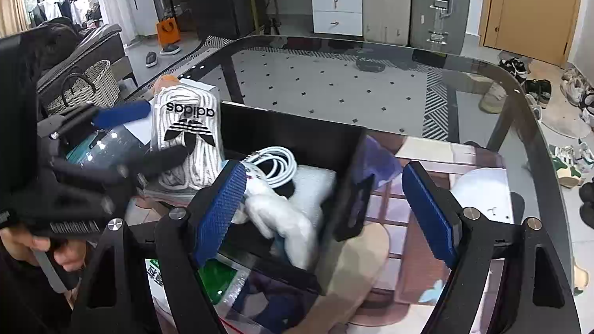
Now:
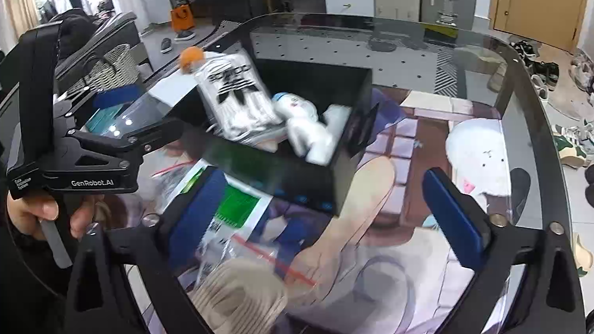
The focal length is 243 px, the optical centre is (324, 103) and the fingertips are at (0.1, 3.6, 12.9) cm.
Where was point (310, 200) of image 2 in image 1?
[290, 284]
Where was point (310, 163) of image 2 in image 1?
[286, 261]
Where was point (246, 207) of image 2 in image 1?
[224, 279]
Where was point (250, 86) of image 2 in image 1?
[207, 136]
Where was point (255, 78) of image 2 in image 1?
[215, 129]
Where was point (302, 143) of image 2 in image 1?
[270, 227]
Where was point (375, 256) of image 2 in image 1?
out of view
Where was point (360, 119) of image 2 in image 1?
[351, 193]
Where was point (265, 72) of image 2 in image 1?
[229, 121]
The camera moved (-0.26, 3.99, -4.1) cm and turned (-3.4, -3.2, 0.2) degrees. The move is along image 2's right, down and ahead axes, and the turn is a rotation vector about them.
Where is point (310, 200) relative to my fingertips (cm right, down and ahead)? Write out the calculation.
Match in image 1: (290, 284)
Lens distortion: too large to triangulate
Estimated depth ≈ 18.2 cm
Right of the camera ≈ -1.2 cm
Down from the camera ≈ 7.7 cm
From the fingertips = (right, down, depth) - fingertips = (-1.2, 7.7, 18.2) - (0.1, 3.6, 12.9) = (-1.3, 4.1, 5.3) cm
Between the fingers? no
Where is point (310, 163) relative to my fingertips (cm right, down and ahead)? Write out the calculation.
Match in image 1: (286, 261)
Lens distortion: too large to triangulate
Estimated depth ≈ 14.8 cm
Right of the camera = (x - centre x) × depth / focal length = (310 - 324) × 14.8 / 243 = -0.9 cm
Down from the camera = (y - centre y) × depth / focal length = (163 - 103) × 14.8 / 243 = 3.7 cm
From the fingertips = (right, down, depth) - fingertips = (-0.9, 3.7, 14.8) - (0.1, 3.6, 12.9) = (-1.0, 0.1, 1.9) cm
Between the fingers? no
